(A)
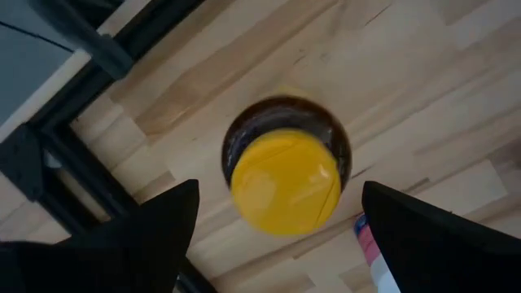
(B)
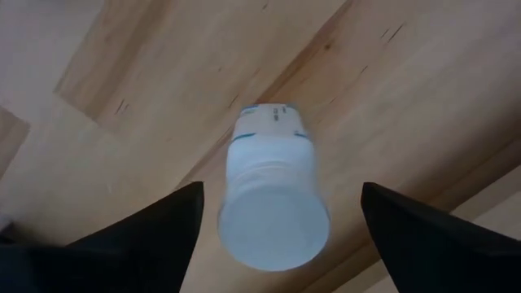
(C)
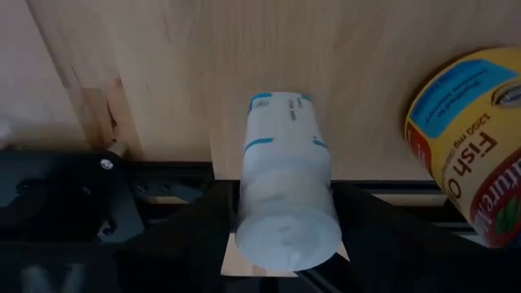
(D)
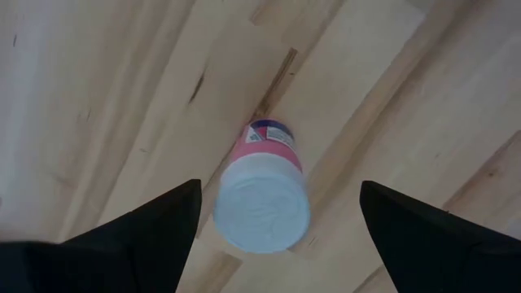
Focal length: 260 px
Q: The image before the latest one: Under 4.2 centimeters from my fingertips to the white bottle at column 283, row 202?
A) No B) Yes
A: B
